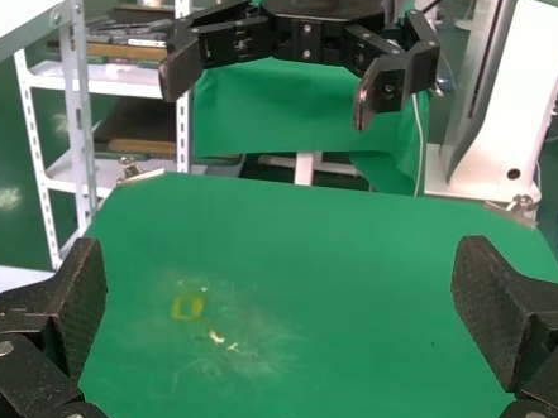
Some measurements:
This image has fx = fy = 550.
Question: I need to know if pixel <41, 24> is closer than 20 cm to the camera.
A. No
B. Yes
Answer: A

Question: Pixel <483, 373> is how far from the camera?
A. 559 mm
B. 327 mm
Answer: A

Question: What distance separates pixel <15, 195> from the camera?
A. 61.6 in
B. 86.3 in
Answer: B

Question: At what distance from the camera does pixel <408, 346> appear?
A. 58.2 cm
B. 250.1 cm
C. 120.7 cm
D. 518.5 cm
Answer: A

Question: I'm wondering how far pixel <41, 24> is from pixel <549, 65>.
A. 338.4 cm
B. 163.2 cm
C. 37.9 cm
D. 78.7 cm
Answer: B

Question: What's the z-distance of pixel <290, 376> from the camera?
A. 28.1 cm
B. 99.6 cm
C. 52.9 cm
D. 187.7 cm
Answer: C

